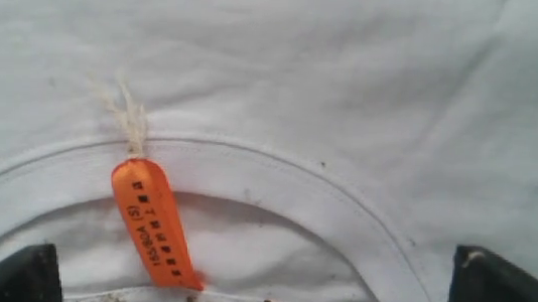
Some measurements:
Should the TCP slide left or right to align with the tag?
left
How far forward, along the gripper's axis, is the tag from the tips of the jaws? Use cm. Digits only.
3.4
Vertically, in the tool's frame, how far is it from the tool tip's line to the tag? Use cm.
0.5 up
